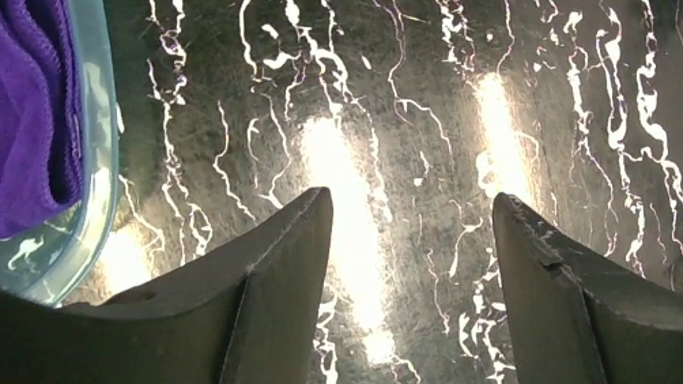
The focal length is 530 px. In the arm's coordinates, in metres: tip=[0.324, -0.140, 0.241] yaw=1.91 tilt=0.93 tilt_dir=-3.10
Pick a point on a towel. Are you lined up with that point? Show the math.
Towel: at (30, 105)
Going straight down, the gripper lands at: (288, 162)
Error right in the picture ≈ -0.138 m
Error up in the picture ≈ 0.032 m
Picture right, in the arm's axes = (cos(yaw), sin(yaw)) = (cos(1.91), sin(1.91)) = (-0.333, 0.943)
Picture up, in the arm's axes = (-sin(yaw), cos(yaw)) = (-0.943, -0.333)
Move = error right · picture right + error up · picture up = -0.138 · (-0.333, 0.943) + 0.032 · (-0.943, -0.333) = (0.016, -0.141) m
Target = tip + move = (0.324, -0.140) + (0.016, -0.141) = (0.340, -0.281) m
Distance to move = √(0.016² + (-0.141)²) = 0.142 m
Lined up (within 0.02 m)? 0.142 ≥ 0.02, so no
